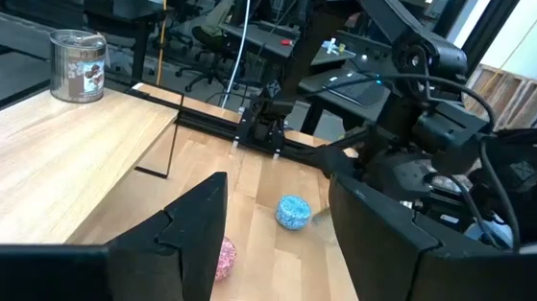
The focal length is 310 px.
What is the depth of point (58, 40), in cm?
43.6
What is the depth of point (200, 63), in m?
3.482
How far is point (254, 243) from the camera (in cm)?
52.6
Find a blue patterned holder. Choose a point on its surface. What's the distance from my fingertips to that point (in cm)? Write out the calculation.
Where the fingertips would meet: pixel (277, 186), depth: about 11.0 cm
Blue patterned holder: pixel (294, 213), depth: about 56.5 cm
Ahead = object depth - fingertip depth = 56.5 - 11.0 = 45.5 cm
Right of the fingertips: about 7.3 cm
Down from the fingertips: about 12.9 cm
Total distance = sqrt(ahead^2 + right^2 + down^2) = sqrt(45.5^2 + 7.3^2 + 12.9^2) = 47.9 cm
